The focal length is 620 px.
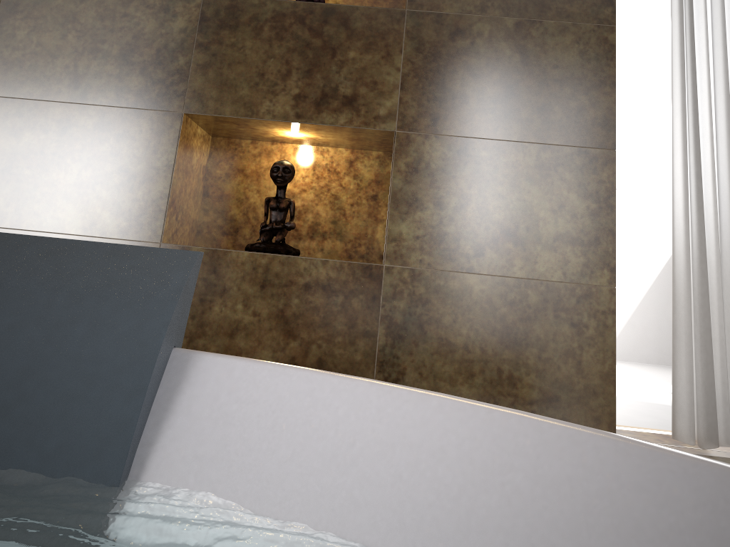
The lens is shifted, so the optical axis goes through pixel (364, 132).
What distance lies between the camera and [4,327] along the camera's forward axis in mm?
745

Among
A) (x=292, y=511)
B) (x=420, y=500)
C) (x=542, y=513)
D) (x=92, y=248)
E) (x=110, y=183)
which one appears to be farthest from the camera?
(x=110, y=183)

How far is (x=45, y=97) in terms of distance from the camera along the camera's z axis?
67.6 inches

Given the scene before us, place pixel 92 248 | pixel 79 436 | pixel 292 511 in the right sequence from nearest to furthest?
pixel 292 511 → pixel 79 436 → pixel 92 248

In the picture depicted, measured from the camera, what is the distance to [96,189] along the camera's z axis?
5.42 ft

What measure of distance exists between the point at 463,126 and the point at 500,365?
0.61 m

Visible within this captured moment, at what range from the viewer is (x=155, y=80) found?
5.65 feet

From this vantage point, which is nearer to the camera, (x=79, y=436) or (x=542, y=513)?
(x=542, y=513)

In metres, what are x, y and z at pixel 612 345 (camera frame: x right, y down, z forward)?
(0.61, 0.53, 1.53)

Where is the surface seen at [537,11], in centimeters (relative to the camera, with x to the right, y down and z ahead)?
(49, -34, 174)

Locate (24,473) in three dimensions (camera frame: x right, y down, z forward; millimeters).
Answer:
(-357, 359, 646)

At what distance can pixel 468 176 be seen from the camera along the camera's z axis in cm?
163

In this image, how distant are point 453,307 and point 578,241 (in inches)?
14.4

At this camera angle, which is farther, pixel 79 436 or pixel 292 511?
pixel 79 436

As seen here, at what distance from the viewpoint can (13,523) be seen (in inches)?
20.3

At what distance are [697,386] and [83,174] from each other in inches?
64.1

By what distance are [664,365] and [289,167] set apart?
324 centimetres

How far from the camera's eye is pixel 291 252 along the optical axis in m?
1.64

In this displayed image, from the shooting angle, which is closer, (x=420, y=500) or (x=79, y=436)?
(x=420, y=500)

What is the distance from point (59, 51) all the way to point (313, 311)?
1.02 metres

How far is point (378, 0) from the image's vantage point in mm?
2072

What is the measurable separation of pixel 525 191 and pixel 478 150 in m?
0.16

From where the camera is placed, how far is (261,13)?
5.77 feet
